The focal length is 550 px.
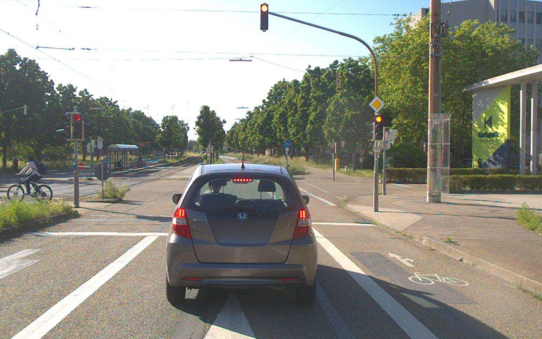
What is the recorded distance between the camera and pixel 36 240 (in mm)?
10934

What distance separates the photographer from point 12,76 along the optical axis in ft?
212

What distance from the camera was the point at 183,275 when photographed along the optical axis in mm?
5647

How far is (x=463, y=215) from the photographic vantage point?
1712 cm

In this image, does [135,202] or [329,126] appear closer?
[135,202]

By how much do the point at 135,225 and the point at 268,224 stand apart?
880cm

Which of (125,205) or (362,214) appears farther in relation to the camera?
(125,205)

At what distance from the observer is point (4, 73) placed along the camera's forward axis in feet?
219

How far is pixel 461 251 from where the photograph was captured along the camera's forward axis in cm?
989

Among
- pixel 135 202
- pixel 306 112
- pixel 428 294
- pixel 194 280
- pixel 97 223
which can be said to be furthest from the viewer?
pixel 306 112

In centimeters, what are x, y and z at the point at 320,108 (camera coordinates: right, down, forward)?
(598, -690, 6619)

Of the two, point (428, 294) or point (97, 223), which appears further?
point (97, 223)

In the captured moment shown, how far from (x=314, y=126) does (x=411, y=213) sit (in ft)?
160

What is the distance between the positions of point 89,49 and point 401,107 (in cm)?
3985

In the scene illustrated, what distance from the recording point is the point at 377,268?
8560mm

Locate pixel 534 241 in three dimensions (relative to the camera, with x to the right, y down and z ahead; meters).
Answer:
(5.24, 1.36, 11.12)

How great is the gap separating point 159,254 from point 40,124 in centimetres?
6429

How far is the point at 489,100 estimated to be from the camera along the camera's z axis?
51.1 m

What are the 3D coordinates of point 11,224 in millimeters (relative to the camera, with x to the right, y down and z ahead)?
(-5610, 1121, 11831)

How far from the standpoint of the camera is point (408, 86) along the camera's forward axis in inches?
2149

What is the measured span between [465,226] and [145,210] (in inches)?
381

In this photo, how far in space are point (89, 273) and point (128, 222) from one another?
6781 mm

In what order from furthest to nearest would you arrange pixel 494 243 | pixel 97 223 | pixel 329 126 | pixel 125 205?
pixel 329 126
pixel 125 205
pixel 97 223
pixel 494 243
